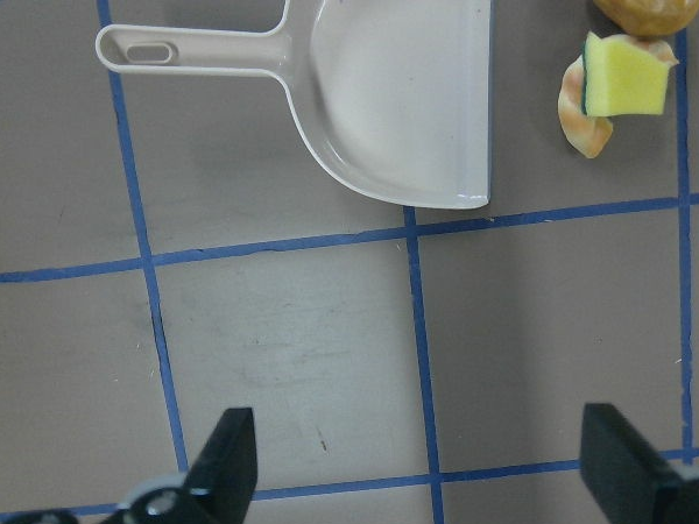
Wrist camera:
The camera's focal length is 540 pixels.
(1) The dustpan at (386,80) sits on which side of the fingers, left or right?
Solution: left
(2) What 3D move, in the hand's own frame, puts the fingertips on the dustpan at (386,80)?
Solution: 1.3 centimeters to the left; 13.9 centimeters up; 33.4 centimeters forward
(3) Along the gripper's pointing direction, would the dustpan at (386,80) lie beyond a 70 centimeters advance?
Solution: no
